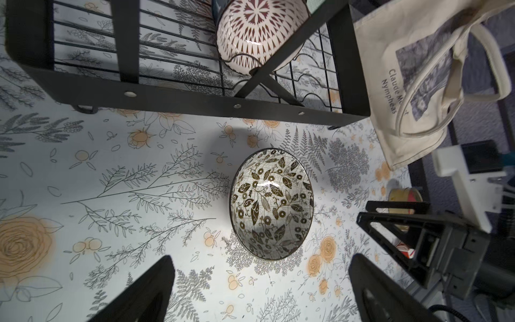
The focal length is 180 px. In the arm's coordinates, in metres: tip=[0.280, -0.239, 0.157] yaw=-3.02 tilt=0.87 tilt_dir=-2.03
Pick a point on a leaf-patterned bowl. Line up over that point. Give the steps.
Leaf-patterned bowl: at (270, 199)
Where the gripper would land: (194, 231)
Offset right in the image ≈ 0.098 m
Offset up in the image ≈ 0.034 m
Image right, in the arm's axes = (cos(yaw), sin(yaw)) = (cos(-3.02), sin(-3.02)) = (-0.993, -0.121)
Image up, in the arm's axes = (-sin(yaw), cos(yaw)) = (0.121, -0.993)
Move = offset right * image right + offset up * image up = 0.098 * (-0.993, -0.121) + 0.034 * (0.121, -0.993) = (-0.093, -0.046) m
Target = tip + move = (0.280, -0.239) + (-0.093, -0.046) = (0.187, -0.285) m
Length of the move = sqrt((-0.093)^2 + (-0.046)^2) = 0.104 m
Lined up before the move (within 0.02 m)? 0.104 >= 0.02, so no
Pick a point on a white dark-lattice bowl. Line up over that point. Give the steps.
White dark-lattice bowl: at (256, 24)
Where the gripper would land: (194, 231)
Offset right in the image ≈ 0.049 m
Offset up in the image ≈ 0.250 m
Image right, in the arm's axes = (cos(yaw), sin(yaw)) = (cos(-3.02), sin(-3.02)) = (-0.993, -0.121)
Image up, in the arm's axes = (-sin(yaw), cos(yaw)) = (0.121, -0.993)
Move = offset right * image right + offset up * image up = 0.049 * (-0.993, -0.121) + 0.250 * (0.121, -0.993) = (-0.018, -0.254) m
Target = tip + move = (0.280, -0.239) + (-0.018, -0.254) = (0.262, -0.493) m
Length of the move = sqrt((-0.018)^2 + (-0.254)^2) = 0.255 m
Lined up before the move (within 0.02 m)? 0.255 >= 0.02, so no
